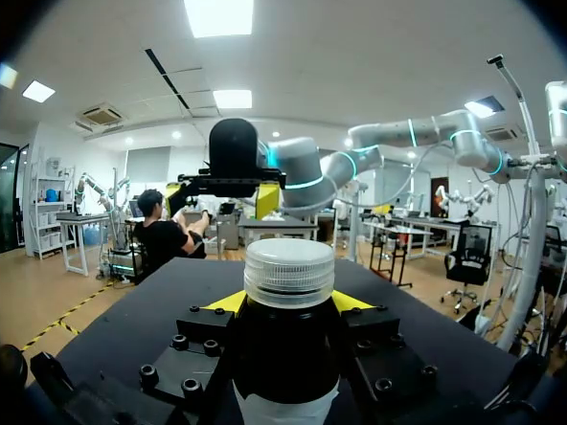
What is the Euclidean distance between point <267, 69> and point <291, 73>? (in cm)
Around 30.1cm, point to point.
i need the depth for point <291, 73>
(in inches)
The camera is 81.9in from point <291, 73>.
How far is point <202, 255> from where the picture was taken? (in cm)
Roughly 178.5cm.
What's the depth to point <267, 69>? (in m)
Around 2.004m.
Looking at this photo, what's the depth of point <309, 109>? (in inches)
122.4in from the camera.
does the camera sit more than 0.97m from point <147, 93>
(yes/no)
yes
